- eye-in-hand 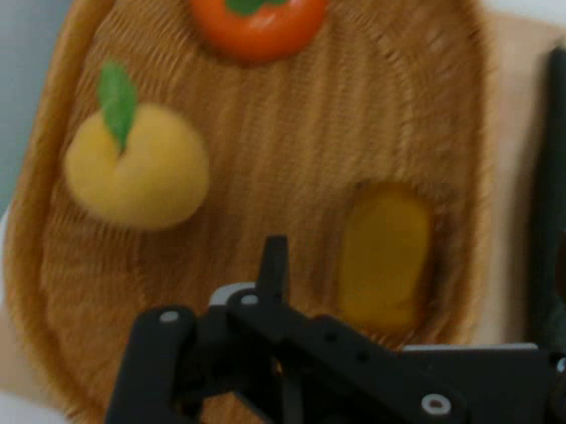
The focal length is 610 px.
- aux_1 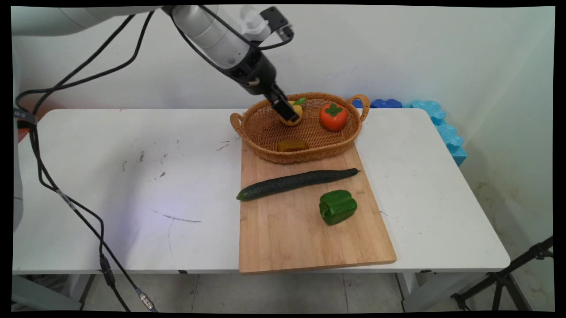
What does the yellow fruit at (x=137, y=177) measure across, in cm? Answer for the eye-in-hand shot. 8.1 centimetres
